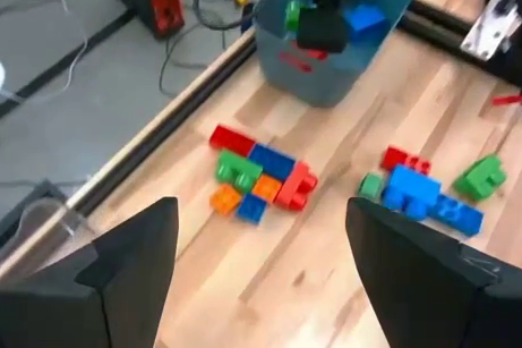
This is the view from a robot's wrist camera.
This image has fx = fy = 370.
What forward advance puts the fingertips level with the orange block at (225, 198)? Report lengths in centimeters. 35.1 cm ahead.
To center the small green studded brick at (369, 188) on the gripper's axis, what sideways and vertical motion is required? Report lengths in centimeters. It's 17.6 cm right and 16.6 cm down.
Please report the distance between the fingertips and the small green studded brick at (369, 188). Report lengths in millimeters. 427 mm away.
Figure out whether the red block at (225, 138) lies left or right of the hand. I'm going with left.
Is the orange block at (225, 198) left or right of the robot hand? It's left for the orange block at (225, 198).
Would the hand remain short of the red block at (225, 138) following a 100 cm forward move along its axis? Nope.
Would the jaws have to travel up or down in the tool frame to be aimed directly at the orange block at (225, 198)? Shift down.
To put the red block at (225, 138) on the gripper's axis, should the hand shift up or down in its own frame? You'd move down.
